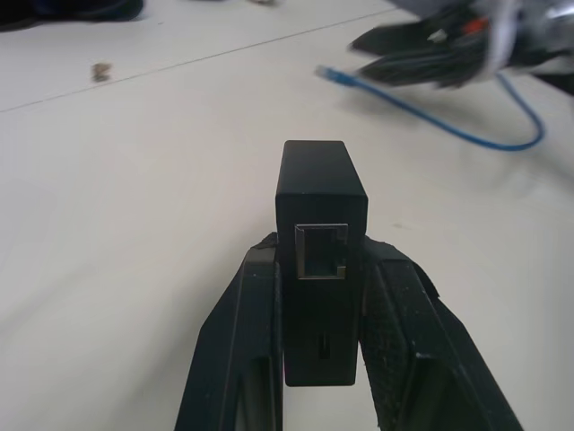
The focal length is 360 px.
[request] i need the depth for the small black box
(in cm) Leave out the unit.
[reply] 8
[request] Judging by the image, how wide do you think the small black box is in cm? Leave out the unit.
[reply] 2
[request] how long the small black box in real life
(in cm) Leave out the unit.
[reply] 7
